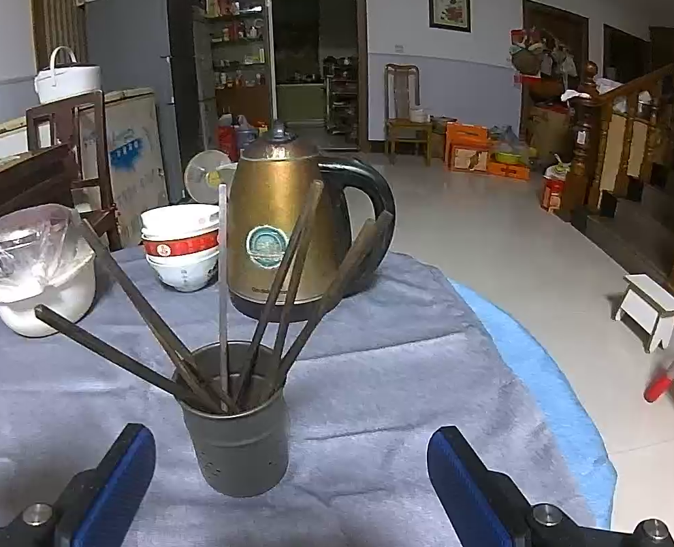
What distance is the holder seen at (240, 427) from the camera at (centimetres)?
25.1 centimetres.
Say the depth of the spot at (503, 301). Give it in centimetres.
176.9 centimetres.
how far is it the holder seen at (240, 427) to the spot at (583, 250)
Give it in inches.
105.9 inches.
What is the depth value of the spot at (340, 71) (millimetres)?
4477 millimetres.
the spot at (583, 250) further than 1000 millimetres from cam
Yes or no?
Yes.
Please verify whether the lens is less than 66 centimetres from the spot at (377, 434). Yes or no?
Yes.
